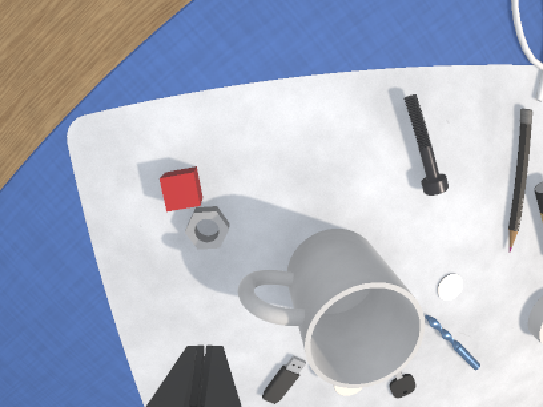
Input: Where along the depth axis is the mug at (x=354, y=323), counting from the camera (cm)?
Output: Approximately 28.9cm.
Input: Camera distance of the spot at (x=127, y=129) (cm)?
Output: Approximately 26.6cm.
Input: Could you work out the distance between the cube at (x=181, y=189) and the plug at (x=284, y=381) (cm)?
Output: Approximately 17.6cm.
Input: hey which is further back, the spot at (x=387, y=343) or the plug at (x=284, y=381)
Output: The plug at (x=284, y=381).
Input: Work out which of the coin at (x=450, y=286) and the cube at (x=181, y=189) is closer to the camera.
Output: The cube.
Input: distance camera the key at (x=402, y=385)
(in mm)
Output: Approximately 334mm.
